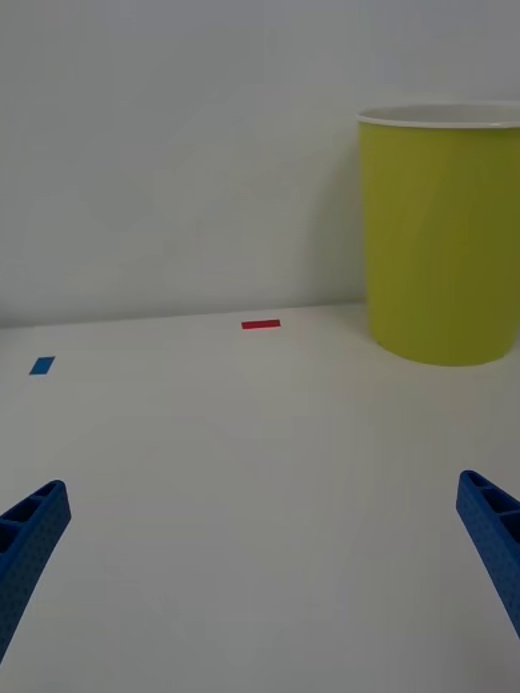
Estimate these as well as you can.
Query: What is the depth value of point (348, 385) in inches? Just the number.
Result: 19.3
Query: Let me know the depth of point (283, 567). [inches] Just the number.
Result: 12.4
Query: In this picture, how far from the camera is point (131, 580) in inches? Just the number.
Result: 12.2
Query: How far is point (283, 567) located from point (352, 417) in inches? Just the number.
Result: 6.4
